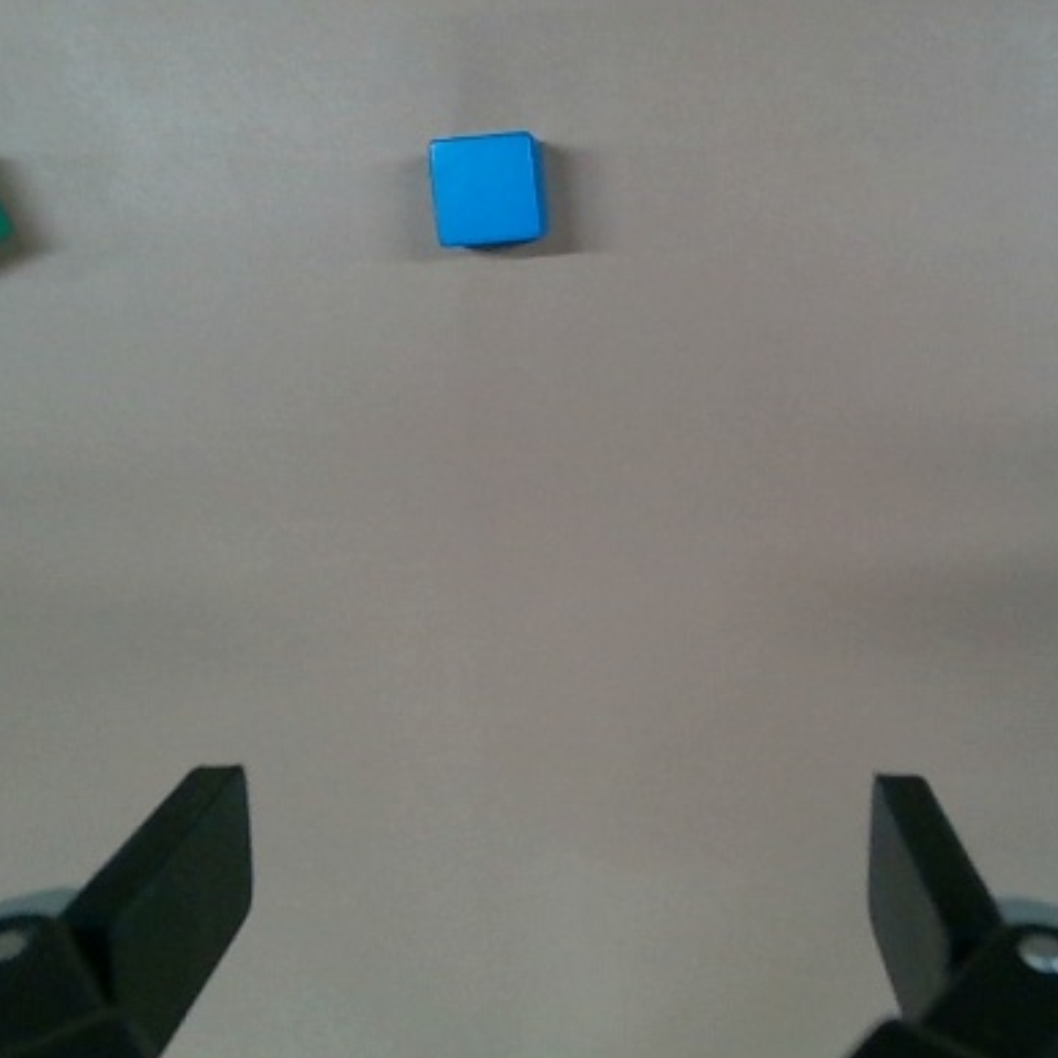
(1) Give me the range from the camera to the blue cube at pixel <485, 176>. Report lengths in inches. Reply in plain English.
Solution: Along the camera's viewing axis, the blue cube at pixel <485, 176> is 19.3 inches out.
(2) need width of the blue cube at pixel <485, 176>
Report lengths in inches. Reply in plain English.
Solution: The breadth of the blue cube at pixel <485, 176> is about 2.0 inches.
